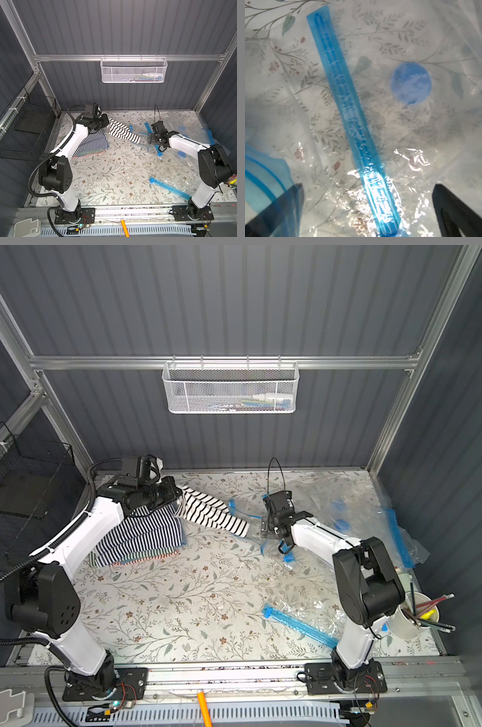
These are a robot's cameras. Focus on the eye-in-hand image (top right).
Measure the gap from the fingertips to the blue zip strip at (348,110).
approx 10.2 centimeters
